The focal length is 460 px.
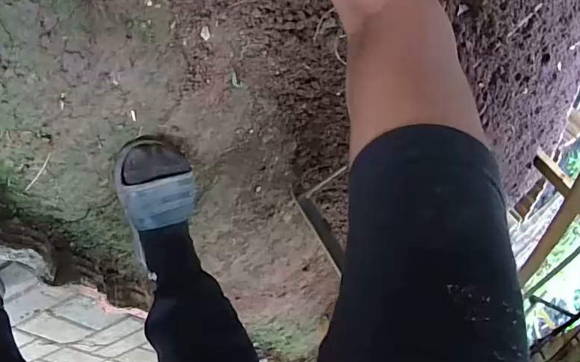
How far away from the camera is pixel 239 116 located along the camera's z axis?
66.8 centimetres

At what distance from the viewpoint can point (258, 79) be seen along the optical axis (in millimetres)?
659

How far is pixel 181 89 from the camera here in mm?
568

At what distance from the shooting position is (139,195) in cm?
59.0

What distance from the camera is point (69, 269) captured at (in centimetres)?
64.5

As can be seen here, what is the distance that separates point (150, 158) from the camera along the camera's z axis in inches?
22.43

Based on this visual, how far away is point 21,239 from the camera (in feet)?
1.752

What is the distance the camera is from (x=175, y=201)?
63.0 centimetres

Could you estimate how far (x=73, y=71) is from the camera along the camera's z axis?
0.448 m
